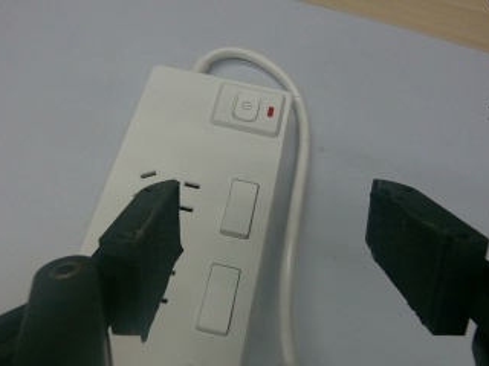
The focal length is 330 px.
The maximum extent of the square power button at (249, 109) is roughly 37 mm.
